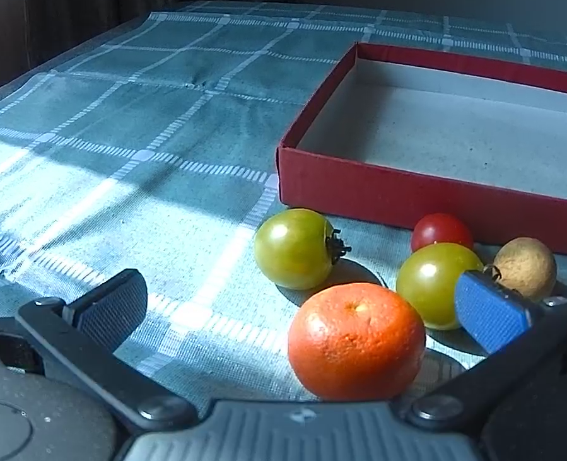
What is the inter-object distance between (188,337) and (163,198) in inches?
3.90

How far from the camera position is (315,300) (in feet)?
0.498

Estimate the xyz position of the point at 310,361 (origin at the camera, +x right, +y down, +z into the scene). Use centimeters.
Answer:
(0.8, 4.0, 14.1)

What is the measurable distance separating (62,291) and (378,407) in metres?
0.166

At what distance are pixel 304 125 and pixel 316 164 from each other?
4.7 centimetres

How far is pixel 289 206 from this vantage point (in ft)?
0.794

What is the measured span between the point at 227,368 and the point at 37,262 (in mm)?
109

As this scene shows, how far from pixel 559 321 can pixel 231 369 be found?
11.3 cm

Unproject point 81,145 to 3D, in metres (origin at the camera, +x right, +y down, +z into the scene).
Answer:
(-0.139, -0.054, 0.297)

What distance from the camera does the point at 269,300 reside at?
19.4 cm

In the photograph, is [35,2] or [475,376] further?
[35,2]

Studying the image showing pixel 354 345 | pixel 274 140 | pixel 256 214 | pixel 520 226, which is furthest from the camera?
pixel 274 140

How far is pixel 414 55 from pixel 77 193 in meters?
0.270

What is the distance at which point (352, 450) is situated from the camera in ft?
0.189

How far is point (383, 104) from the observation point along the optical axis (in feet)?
1.101

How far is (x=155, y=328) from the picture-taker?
0.178m

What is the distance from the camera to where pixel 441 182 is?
0.645ft

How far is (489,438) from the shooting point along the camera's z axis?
0.182ft

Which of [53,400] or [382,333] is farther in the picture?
[382,333]

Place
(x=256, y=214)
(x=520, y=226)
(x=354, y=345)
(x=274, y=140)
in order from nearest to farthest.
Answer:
1. (x=354, y=345)
2. (x=520, y=226)
3. (x=256, y=214)
4. (x=274, y=140)

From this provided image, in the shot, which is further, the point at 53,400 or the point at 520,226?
the point at 520,226

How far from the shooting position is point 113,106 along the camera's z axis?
34.8 cm

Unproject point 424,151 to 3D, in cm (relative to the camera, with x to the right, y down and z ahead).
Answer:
(8.8, -4.8, 28.0)
